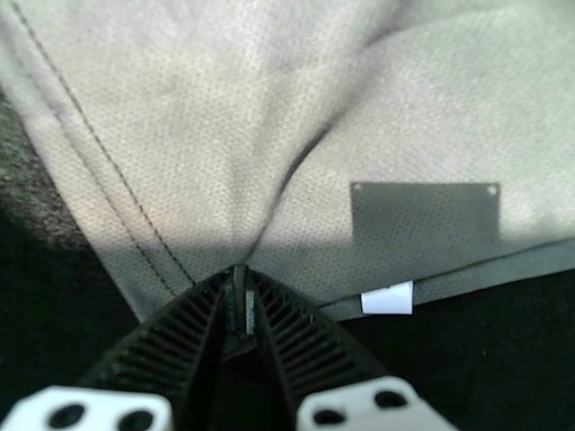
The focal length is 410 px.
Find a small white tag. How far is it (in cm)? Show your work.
Position in the image: (393, 300)
Edges: (361, 297), (411, 297)
Size in pixels = 411 - 361 = 50 px
Physical size ≈ 1.6 cm
Distance = focal length × physical size / size in pixels = 410 × 1.6 / 50 = 13.1 cm
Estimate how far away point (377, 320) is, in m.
0.138
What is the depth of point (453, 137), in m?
0.127
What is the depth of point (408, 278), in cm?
12.9
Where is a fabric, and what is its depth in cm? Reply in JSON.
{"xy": [210, 135], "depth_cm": 12.4}
